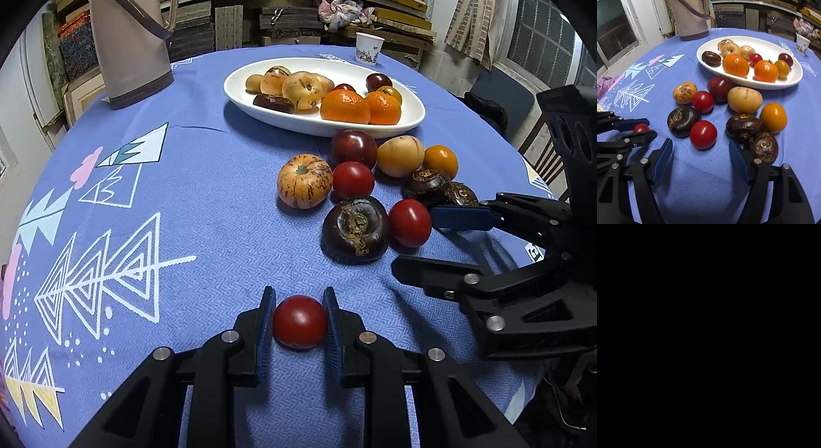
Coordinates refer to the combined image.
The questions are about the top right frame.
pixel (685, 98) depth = 15.4 cm.
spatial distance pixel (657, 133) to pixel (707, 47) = 24.8 cm.
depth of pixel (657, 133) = 14.7 cm.
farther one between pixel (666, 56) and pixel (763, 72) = Pixel (666, 56).
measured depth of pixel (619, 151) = 8.0 cm.
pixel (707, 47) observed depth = 25.3 cm.
